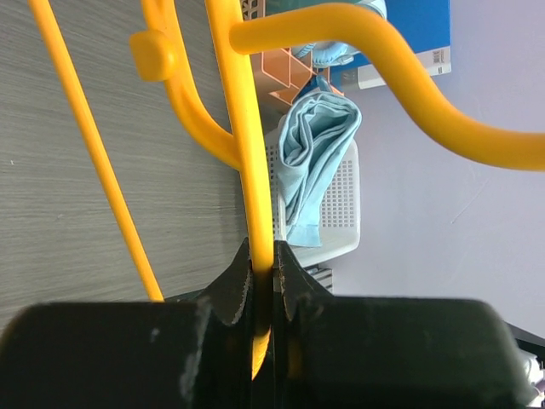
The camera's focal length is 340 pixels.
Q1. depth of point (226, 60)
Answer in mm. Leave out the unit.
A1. 82

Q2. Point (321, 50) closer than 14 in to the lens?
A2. No.

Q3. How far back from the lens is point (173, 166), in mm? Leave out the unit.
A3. 492

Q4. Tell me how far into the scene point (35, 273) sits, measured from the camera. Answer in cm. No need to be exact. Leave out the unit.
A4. 34

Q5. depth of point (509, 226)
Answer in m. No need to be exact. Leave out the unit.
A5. 0.69

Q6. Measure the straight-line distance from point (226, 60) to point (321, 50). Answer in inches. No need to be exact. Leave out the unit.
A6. 27

